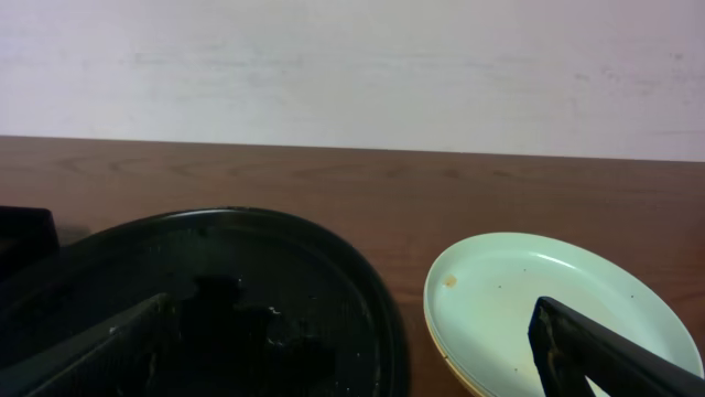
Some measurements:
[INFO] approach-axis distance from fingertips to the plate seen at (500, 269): 8.1 inches
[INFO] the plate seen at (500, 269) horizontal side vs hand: right
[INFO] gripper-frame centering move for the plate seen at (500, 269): right by 5.6 inches and down by 5.1 inches
